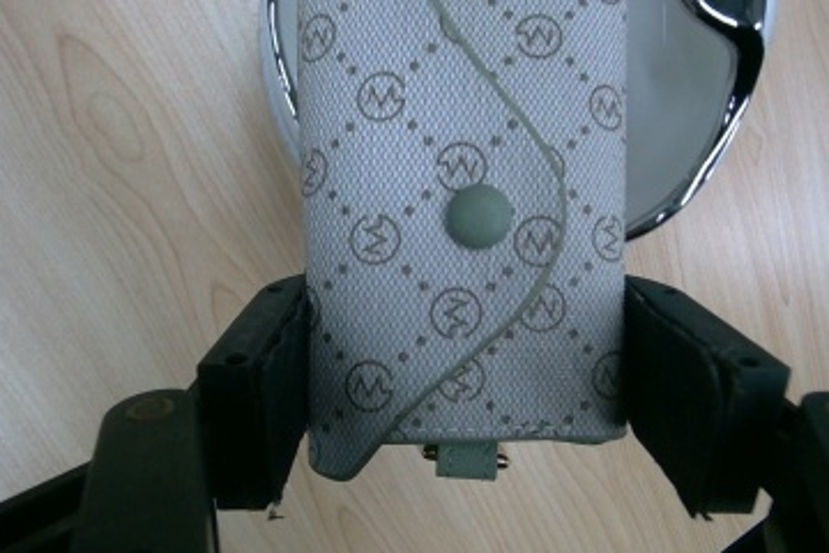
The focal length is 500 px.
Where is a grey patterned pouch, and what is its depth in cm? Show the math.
Pixel: (464, 217)
Edges: (307, 239), (622, 239)
Apparent size = 622 - 307 = 315 px
Real size ≈ 5.2 cm
Depth = focal length × real size / apparent size = 500 × 5.2 / 315 = 8.3 cm
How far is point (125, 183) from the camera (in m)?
0.181
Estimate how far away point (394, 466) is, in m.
0.235
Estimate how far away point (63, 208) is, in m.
0.176
